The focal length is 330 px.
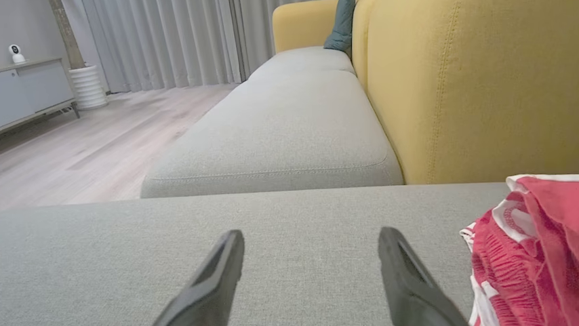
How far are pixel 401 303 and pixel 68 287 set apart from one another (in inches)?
14.60

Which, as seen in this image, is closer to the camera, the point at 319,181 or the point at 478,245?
the point at 478,245

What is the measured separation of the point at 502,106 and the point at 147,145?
1939mm

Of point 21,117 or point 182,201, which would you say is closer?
point 182,201

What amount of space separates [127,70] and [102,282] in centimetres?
415.2

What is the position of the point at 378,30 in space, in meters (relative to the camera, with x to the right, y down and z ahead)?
(0.296, -0.433, 1.160)

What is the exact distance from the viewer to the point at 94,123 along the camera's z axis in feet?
9.170

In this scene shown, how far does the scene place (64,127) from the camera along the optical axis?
2769 mm

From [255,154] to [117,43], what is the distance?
384.8cm

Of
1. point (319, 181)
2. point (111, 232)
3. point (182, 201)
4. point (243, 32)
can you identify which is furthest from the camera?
point (243, 32)

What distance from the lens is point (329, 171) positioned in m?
0.651

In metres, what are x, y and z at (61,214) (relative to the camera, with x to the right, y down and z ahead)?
(-0.350, 0.079, 0.517)

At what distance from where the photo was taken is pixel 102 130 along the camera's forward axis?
251.9cm

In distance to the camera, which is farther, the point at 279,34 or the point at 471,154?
the point at 279,34

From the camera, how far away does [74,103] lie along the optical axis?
9.981ft

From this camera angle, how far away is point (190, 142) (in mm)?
804

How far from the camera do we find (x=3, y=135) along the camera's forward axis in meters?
2.729

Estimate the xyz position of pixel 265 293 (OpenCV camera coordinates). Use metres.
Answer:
(-0.022, 0.116, 0.285)

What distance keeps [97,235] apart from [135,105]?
3.152 meters

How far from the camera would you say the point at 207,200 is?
0.496m

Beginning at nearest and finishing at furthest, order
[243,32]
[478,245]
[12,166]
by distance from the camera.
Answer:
[478,245]
[12,166]
[243,32]

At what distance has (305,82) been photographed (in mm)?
1304

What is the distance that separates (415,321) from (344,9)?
2452 mm
